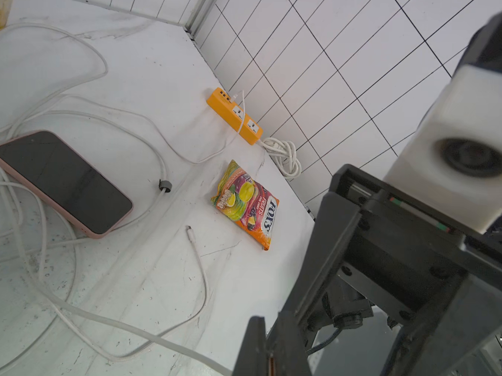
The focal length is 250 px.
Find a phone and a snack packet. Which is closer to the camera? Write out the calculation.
Phone: pixel (35, 157), depth ≈ 30.2 cm
Snack packet: pixel (243, 200), depth ≈ 50.2 cm
Comparison: 30.2 < 50.2
Answer: phone
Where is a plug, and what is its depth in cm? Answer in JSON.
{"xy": [221, 103], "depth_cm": 61.3}
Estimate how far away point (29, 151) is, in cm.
30.1
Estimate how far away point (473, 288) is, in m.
0.094
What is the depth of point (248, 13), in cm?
67.2
